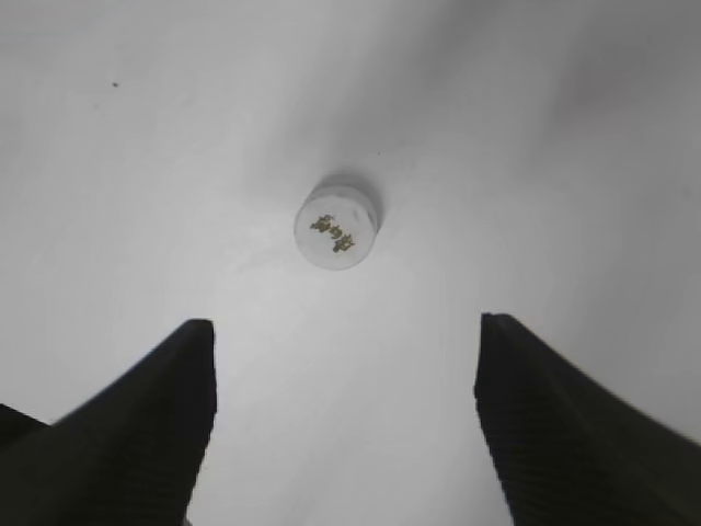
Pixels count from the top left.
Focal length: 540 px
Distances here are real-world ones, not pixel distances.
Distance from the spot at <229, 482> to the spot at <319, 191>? roughly 13.7cm
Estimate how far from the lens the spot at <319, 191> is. Around 18.1cm.
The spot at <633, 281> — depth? Its depth is about 18.6cm.
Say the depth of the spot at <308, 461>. Maybe 22.5cm.
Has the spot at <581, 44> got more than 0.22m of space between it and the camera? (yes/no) no
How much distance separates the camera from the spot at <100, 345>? That's 21.8cm.
